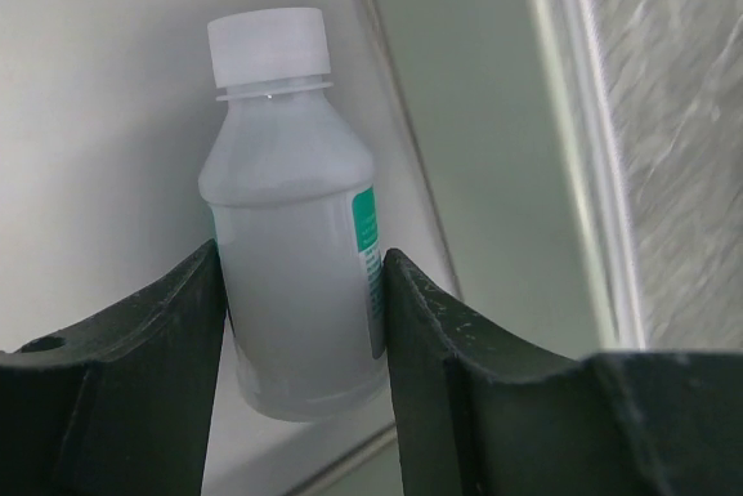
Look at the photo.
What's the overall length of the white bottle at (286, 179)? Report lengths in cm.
9.8
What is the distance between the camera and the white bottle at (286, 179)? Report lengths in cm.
11.3
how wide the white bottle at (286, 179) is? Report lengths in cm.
3.9
